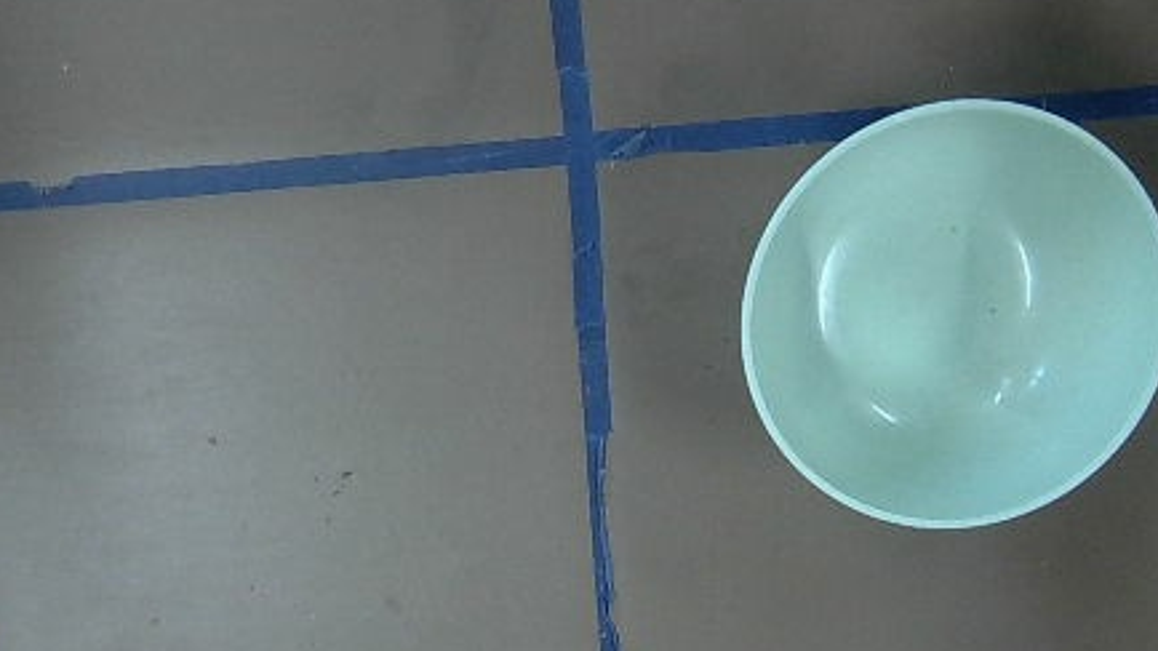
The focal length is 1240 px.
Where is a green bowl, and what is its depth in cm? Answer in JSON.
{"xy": [959, 300], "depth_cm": 43.8}
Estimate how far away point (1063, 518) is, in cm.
46.3
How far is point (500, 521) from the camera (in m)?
0.463
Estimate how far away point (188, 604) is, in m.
0.470
